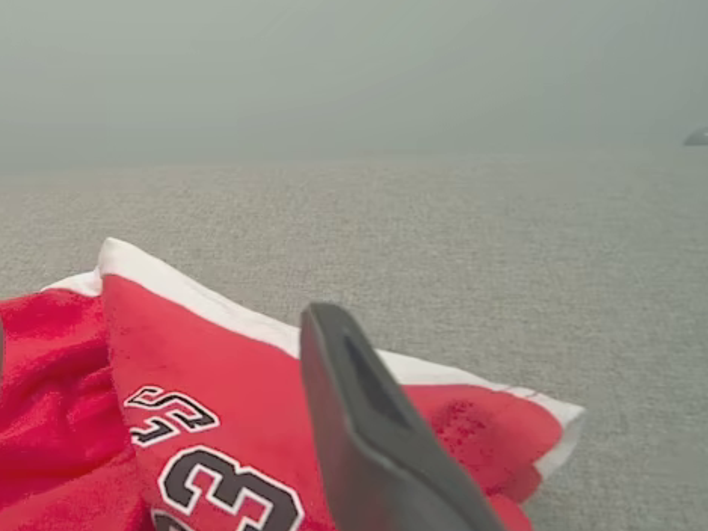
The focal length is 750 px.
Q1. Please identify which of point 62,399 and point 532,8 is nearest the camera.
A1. Point 62,399

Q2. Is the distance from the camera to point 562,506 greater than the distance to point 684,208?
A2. No

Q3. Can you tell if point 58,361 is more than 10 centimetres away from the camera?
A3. Yes

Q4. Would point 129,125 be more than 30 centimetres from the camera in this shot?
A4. Yes

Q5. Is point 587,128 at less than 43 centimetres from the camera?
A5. No

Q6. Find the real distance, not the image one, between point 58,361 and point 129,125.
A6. 56.2 centimetres

